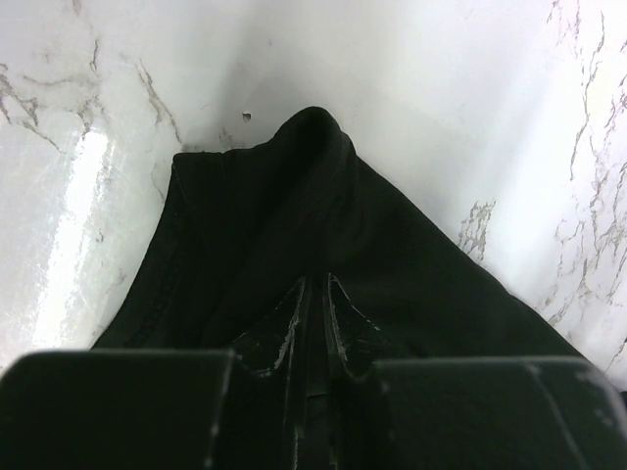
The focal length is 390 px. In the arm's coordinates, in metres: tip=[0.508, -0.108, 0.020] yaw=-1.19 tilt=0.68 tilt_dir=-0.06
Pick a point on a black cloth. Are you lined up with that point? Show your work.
Black cloth: at (260, 217)
Spot straight below the gripper: (312, 281)
Gap right in the image: about -0.019 m
Gap up in the image: about 0.027 m
Image right, in the arm's axes = (cos(yaw), sin(yaw)) = (cos(-1.19), sin(-1.19)) = (0.372, -0.928)
Image up, in the arm's axes = (-sin(yaw), cos(yaw)) = (0.928, 0.372)
Move = gap right * image right + gap up * image up = -0.019 * (0.372, -0.928) + 0.027 * (0.928, 0.372) = (0.018, 0.028) m
Target = tip + move = (0.508, -0.108) + (0.018, 0.028) = (0.526, -0.080) m
Distance to move = sqrt(0.018^2 + 0.028^2) = 0.033 m
Lined up (within 0.02 m)? 0.033 >= 0.02, so no
